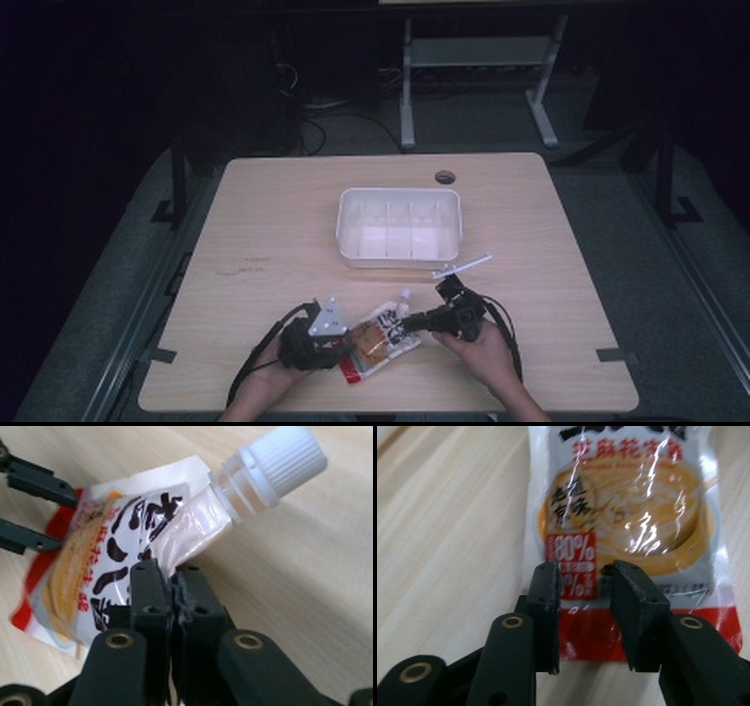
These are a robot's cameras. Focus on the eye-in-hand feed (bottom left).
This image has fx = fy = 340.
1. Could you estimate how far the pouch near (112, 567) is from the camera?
around 131 millimetres
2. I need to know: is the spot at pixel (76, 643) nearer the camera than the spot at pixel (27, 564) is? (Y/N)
Y
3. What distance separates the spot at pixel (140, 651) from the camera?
around 66 millimetres
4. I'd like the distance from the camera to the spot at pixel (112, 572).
around 130 millimetres
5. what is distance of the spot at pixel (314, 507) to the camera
around 146 millimetres
